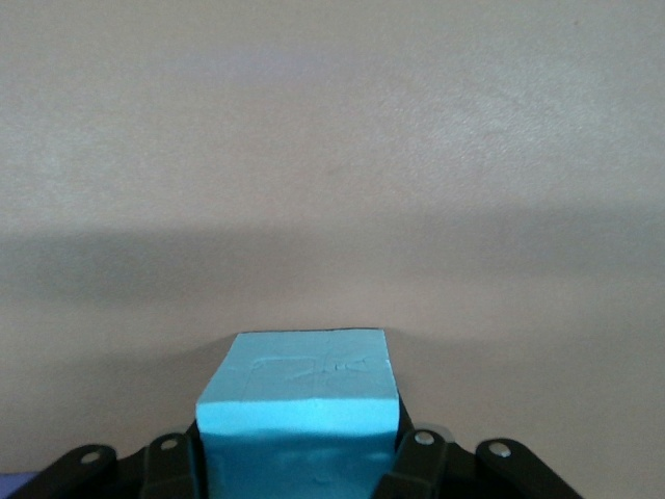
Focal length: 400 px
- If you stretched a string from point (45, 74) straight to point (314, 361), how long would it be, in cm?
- ~15.1cm.
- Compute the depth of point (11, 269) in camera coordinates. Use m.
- ~0.164m.
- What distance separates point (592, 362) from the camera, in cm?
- ~18.1cm.
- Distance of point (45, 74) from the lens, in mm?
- ~155mm.
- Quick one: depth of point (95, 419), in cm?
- ~17.4cm.
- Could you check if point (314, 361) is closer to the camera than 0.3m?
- Yep.
